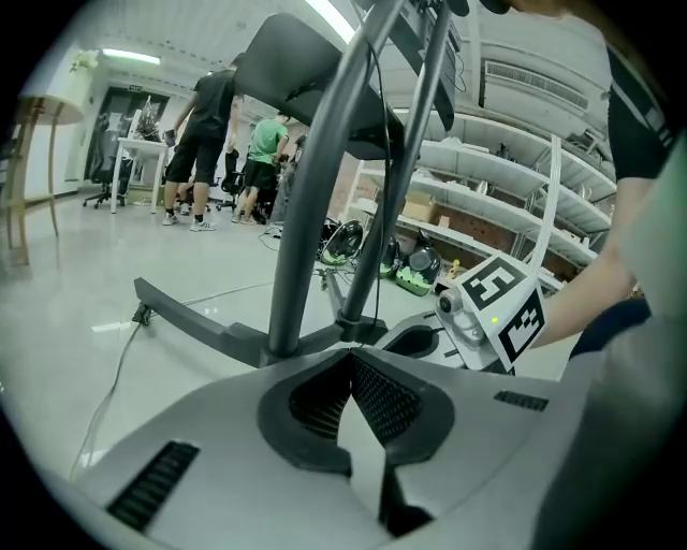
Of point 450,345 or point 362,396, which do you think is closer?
point 362,396

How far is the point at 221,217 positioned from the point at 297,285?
250.0 centimetres

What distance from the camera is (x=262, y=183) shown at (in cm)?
180.0

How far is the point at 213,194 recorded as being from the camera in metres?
3.184

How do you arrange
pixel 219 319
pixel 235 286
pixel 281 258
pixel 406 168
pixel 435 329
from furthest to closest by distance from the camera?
pixel 235 286, pixel 219 319, pixel 406 168, pixel 281 258, pixel 435 329

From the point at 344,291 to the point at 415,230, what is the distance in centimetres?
127.1

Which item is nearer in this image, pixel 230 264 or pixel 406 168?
pixel 406 168

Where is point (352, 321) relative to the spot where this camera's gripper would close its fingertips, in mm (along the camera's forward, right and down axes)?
(294, 12, 71)

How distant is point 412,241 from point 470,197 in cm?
70.0

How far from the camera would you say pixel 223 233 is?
1.215m

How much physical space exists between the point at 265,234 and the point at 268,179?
837mm

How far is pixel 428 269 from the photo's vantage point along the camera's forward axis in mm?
1205

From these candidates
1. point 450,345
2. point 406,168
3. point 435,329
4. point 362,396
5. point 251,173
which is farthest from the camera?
point 251,173

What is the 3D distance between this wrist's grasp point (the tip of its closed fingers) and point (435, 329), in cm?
12.2

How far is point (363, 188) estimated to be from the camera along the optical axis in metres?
2.288

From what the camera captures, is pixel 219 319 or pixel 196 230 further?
pixel 196 230

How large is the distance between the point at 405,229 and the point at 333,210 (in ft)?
4.843

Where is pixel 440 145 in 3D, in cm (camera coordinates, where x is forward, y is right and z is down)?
(121.2, 94.0, -125.1)

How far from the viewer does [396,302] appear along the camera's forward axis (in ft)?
3.307

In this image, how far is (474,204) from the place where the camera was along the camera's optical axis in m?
1.319

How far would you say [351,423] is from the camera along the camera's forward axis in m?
0.259

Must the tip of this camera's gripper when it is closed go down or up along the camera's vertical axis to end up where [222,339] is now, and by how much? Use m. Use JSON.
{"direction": "down", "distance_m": 0.071}

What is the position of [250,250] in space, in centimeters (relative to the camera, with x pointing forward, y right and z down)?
(104.4, -66.1, -15.6)

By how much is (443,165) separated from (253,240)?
2262mm

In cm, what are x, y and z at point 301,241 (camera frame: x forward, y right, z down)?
(19.5, -5.4, -3.9)

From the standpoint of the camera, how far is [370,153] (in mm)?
406

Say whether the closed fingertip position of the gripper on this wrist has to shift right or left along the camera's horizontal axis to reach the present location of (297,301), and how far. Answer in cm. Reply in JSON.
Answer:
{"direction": "left", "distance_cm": 7.5}
